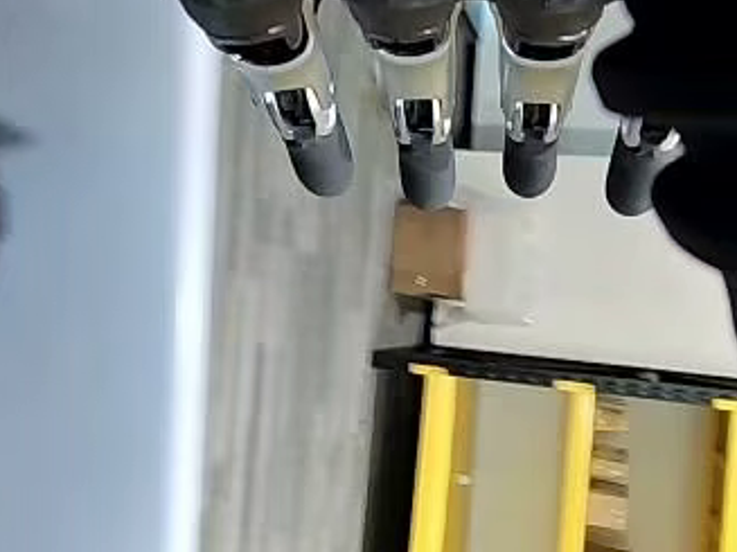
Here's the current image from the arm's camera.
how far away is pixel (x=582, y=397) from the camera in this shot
1224 millimetres
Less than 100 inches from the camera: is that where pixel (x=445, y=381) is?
Yep
